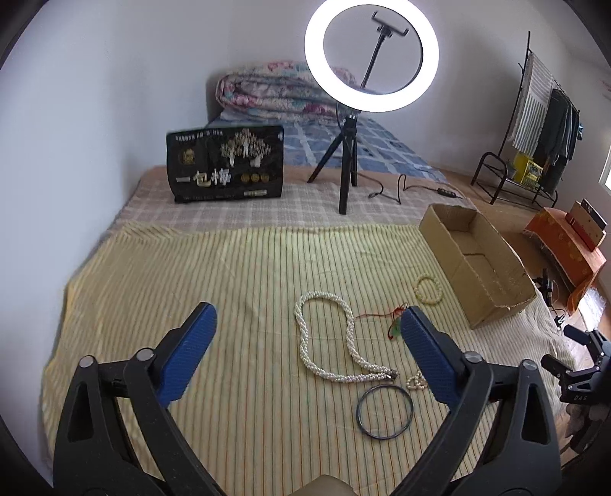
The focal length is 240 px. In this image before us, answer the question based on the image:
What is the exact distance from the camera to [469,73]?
1213 mm

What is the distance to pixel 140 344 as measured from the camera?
0.695 ft

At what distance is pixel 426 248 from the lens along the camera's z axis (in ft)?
1.36

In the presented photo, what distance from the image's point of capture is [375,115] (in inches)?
60.35

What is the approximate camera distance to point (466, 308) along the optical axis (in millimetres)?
302

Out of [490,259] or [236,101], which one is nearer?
[490,259]

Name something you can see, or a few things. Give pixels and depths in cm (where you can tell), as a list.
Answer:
- thick pearl necklace [324,335]
- black printed bag [225,168]: 42.2 cm
- tripod [349,153]: 44.3 cm
- dark bangle [385,413]
- folded quilt [274,91]: 94.8 cm
- open cardboard box [474,258]: 40.5 cm

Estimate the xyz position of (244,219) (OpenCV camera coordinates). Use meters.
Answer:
(-0.112, -0.039, 0.417)

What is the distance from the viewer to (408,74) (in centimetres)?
130.0

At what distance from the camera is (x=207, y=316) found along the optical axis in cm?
9.5

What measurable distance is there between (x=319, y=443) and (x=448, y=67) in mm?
2191

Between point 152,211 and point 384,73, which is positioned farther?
point 384,73

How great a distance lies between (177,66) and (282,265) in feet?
2.44

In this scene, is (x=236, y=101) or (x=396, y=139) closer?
(x=236, y=101)

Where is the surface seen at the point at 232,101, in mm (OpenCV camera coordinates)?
(-347, -653, 922)

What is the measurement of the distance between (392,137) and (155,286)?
1.28 meters

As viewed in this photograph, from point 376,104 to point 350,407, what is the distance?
48.4cm

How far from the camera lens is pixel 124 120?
0.35m
